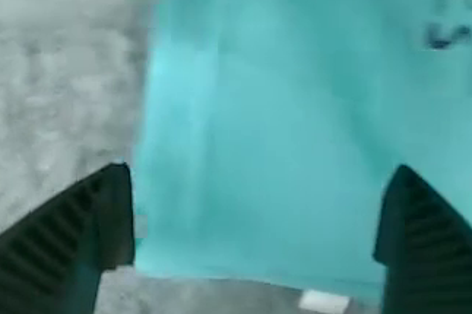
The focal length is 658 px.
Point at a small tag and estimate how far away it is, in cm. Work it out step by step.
Location: (325, 304)
Endpoints: (301, 298), (346, 308)
Apparent span = √((346 − 301)² + (308 − 298)²) = 46 px
Real span ≈ 1.5 cm
Depth = focal length × real span ÷ apparent span = 658 × 1.5 ÷ 46 = 21.5 cm
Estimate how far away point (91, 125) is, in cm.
17.5
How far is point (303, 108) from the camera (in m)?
0.169
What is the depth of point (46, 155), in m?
0.179
